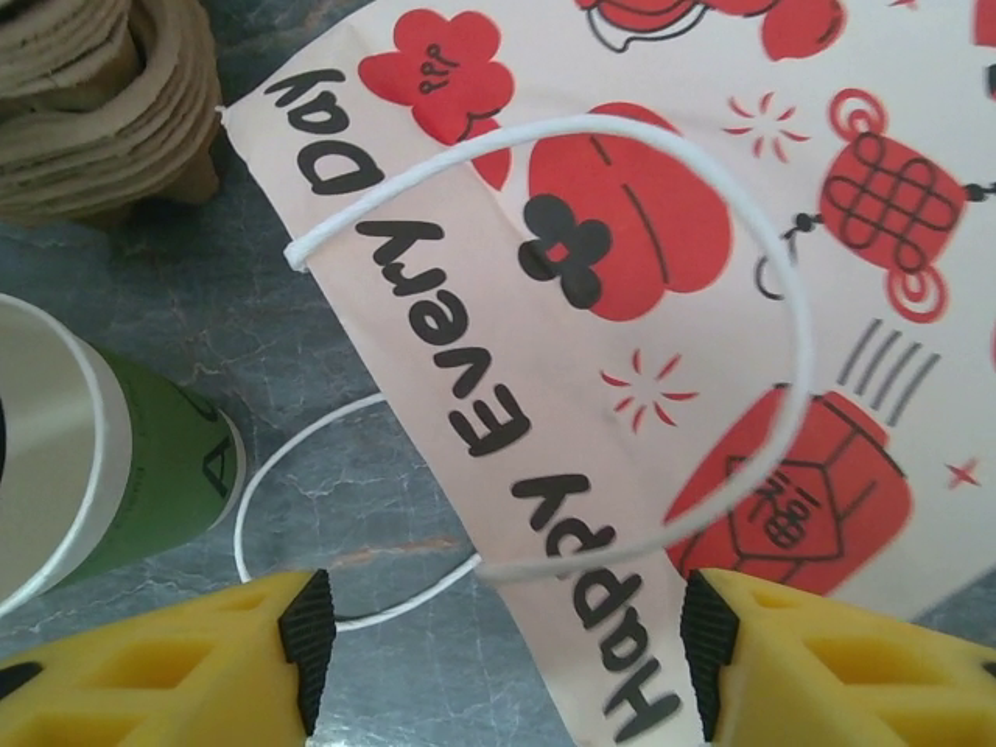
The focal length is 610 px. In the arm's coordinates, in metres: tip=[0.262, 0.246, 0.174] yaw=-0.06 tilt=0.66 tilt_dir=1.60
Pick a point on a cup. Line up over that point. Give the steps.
Cup: at (122, 466)
Spot straight below the gripper: (519, 565)
Offset right in the image ≈ -0.106 m
Offset up in the image ≈ 0.023 m
Image right, in the arm's axes = (cos(yaw), sin(yaw)) = (cos(-0.06), sin(-0.06)) = (0.998, -0.060)
Image up, in the arm's axes = (-sin(yaw), cos(yaw)) = (0.060, 0.998)
Move = offset right × image right + offset up × image up = -0.106 × (0.998, -0.060) + 0.023 × (0.060, 0.998) = (-0.104, 0.029) m
Goal = tip + move = (0.262, 0.246) + (-0.104, 0.029) = (0.158, 0.275) m
Length of the move = √((-0.104)² + 0.029²) = 0.108 m
Lined up to begin with (within 0.02 m)? 0.108 ≥ 0.02, so no
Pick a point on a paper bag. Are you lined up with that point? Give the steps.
Paper bag: at (562, 310)
Spot straight below the gripper: (519, 565)
Offset right in the image ≈ 0.011 m
Offset up in the image ≈ 0.061 m
Image right, in the arm's axes = (cos(yaw), sin(yaw)) = (cos(-0.06), sin(-0.06)) = (0.998, -0.060)
Image up, in the arm's axes = (-sin(yaw), cos(yaw)) = (0.060, 0.998)
Move = offset right × image right + offset up × image up = 0.011 × (0.998, -0.060) + 0.061 × (0.060, 0.998) = (0.015, 0.060) m
Goal = tip + move = (0.262, 0.246) + (0.015, 0.060) = (0.277, 0.306) m
Length of the move = √(0.015² + 0.060²) = 0.062 m
Lined up (within 0.02 m)? 0.062 ≥ 0.02, so no
